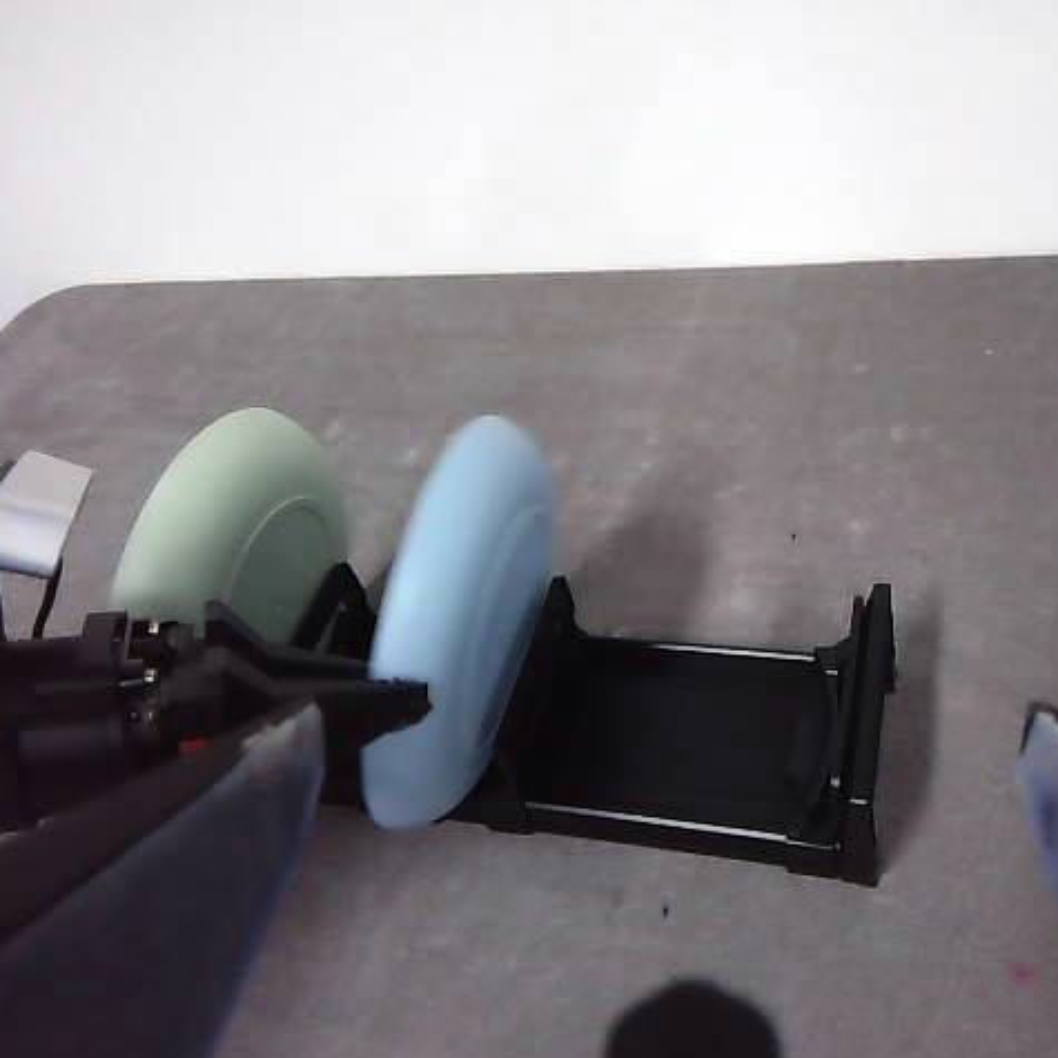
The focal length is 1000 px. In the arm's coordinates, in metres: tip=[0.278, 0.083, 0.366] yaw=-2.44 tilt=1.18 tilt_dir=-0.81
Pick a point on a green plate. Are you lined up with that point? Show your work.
Green plate: at (241, 524)
Where the gripper would land if lowered vertically: below the image
Error right in the image ≈ -0.228 m
Error up in the image ≈ 0.261 m
Image right, in the arm's axes = (cos(yaw), sin(yaw)) = (cos(-2.44), sin(-2.44)) = (-0.764, -0.645)
Image up, in the arm's axes = (-sin(yaw), cos(yaw)) = (0.645, -0.764)
Move = error right * image right + error up * image up = -0.228 * (-0.764, -0.645) + 0.261 * (0.645, -0.764) = (0.343, -0.052) m
New position = tip + move = (0.278, 0.083) + (0.343, -0.052) = (0.621, 0.031) m
Length of the move = sqrt(0.343^2 + (-0.052)^2) = 0.347 m
Lined up (within 0.02 m)? 0.347 >= 0.02, so no
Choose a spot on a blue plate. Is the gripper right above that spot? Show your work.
Blue plate: at (468, 578)
Where the gripper would land if lowered vertically: below the image
Error right in the image ≈ -0.107 m
Error up in the image ≈ 0.198 m
Image right, in the arm's axes = (cos(yaw), sin(yaw)) = (cos(-2.44), sin(-2.44)) = (-0.764, -0.645)
Image up, in the arm's axes = (-sin(yaw), cos(yaw)) = (0.645, -0.764)
Move = error right * image right + error up * image up = -0.107 * (-0.764, -0.645) + 0.198 * (0.645, -0.764) = (0.209, -0.082) m
New position = tip + move = (0.278, 0.083) + (0.209, -0.082) = (0.487, 0.001) m
Length of the move = sqrt(0.209^2 + (-0.082)^2) = 0.225 m
Lined up (within 0.02 m)? 0.225 >= 0.02, so no
